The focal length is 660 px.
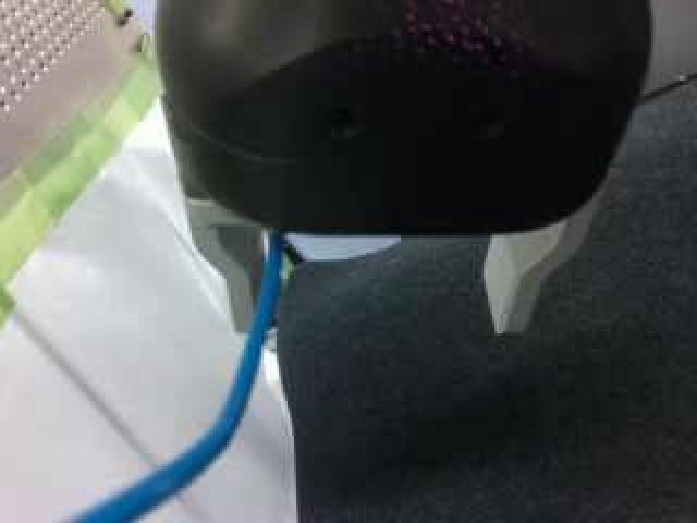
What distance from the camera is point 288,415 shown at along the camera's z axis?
70.1 cm

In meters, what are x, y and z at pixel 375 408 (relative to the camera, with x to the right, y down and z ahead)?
(0.028, 0.149, 0.667)

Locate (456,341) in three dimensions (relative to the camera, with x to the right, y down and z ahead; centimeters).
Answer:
(10.9, 8.1, 67.3)

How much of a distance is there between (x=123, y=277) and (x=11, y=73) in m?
0.159

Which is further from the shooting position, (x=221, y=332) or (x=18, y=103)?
(x=221, y=332)

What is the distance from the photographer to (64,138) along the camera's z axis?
1.579 ft

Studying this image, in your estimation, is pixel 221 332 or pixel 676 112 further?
pixel 676 112

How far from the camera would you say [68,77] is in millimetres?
528

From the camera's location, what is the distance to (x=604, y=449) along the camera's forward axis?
0.563 m

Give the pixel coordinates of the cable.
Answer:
(234,402)

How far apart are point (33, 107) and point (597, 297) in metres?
0.516

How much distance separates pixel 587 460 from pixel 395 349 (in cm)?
21.5

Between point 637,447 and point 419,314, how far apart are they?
0.244 m

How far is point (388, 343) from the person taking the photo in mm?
700

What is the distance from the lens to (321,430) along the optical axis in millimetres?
675

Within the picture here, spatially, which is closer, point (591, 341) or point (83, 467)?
point (83, 467)

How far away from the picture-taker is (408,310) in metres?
0.714

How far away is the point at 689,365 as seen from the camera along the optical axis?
0.577 m
